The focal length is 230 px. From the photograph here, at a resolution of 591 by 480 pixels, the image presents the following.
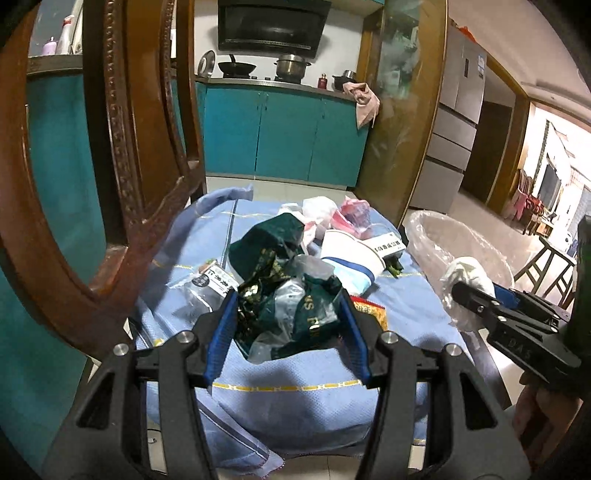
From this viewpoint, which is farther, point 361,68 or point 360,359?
point 361,68

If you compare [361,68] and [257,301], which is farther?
[361,68]

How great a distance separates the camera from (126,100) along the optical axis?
0.474ft

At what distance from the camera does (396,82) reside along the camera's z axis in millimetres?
1152

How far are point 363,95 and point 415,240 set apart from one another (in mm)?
1487

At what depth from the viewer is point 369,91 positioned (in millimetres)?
1374

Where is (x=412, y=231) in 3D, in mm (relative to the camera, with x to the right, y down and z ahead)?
(225, -12, 361)

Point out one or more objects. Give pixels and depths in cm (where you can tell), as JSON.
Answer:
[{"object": "blue-clothed table", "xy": [296, 403], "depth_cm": 16.4}, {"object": "tissue", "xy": [465, 277], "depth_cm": 14.8}, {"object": "basket", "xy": [436, 236]}, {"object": "crumpled dark green wrapper", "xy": [284, 288], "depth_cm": 10.4}]

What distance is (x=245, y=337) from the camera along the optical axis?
10.4cm

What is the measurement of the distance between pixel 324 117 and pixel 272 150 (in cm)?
46.1

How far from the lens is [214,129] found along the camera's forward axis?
1.471 metres

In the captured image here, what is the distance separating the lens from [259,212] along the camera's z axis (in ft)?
1.442

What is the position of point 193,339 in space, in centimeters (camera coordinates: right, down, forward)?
(-3.3, 3.6, 7.0)

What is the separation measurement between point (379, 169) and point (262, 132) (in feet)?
2.889

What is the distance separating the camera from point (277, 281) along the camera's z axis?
0.108 meters

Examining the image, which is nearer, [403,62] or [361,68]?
[403,62]

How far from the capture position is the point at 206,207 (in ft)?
1.380

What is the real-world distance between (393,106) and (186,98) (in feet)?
4.707
